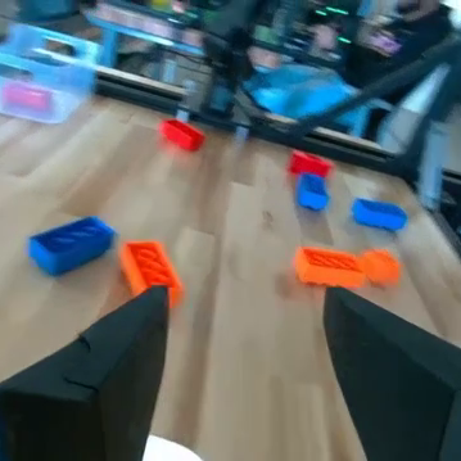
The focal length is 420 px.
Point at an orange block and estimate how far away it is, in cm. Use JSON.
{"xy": [149, 270], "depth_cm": 34.3}
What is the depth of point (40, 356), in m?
0.274
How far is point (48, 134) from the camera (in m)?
0.547
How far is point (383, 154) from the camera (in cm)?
78.6
